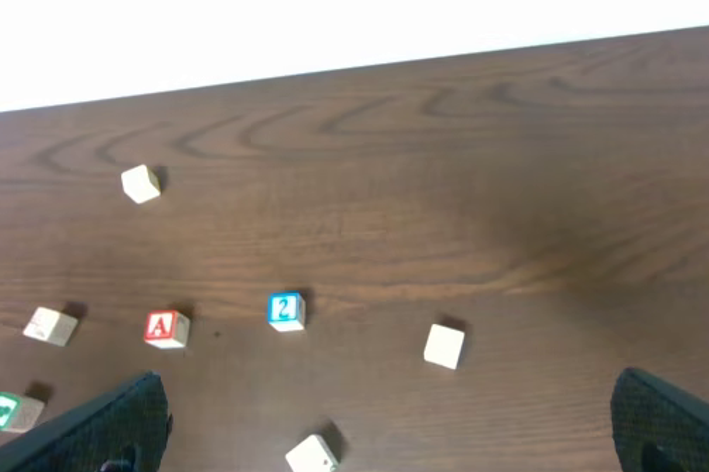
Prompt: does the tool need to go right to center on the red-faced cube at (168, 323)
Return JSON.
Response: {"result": false}

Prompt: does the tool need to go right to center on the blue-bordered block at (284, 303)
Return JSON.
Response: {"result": false}

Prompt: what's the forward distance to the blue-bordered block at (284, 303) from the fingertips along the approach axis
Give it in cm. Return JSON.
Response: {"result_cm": 31.3}

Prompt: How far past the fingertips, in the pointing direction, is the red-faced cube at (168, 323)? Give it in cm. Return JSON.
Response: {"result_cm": 30.7}

